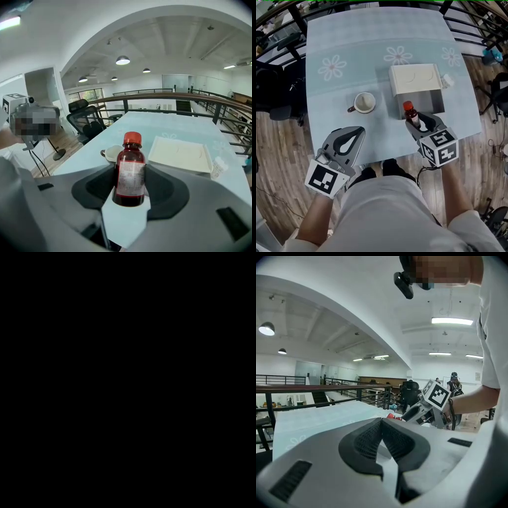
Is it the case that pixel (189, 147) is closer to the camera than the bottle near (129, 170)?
No
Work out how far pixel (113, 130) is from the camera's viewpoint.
64.4 centimeters
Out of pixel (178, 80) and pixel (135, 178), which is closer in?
Pixel (135, 178)
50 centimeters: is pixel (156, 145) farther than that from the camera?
No
